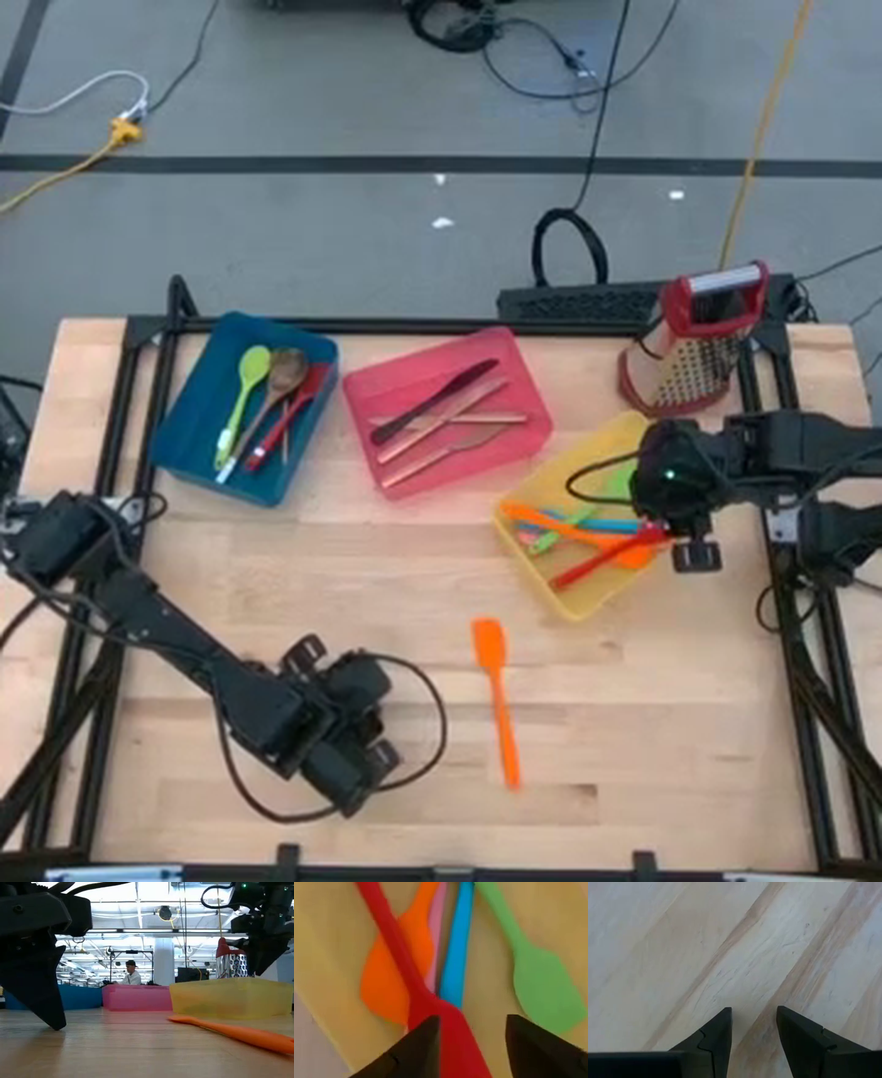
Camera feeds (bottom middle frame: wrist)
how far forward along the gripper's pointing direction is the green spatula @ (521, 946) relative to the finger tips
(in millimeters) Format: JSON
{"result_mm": 95}
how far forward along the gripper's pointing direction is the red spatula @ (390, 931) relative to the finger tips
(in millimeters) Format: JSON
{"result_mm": 78}
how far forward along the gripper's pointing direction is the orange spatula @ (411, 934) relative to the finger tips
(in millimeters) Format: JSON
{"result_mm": 78}
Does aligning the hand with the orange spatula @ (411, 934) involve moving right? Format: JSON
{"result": false}
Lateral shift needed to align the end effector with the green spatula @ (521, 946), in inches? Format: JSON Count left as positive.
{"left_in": -1.6}
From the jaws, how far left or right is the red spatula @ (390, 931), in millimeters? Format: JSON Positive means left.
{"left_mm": 43}
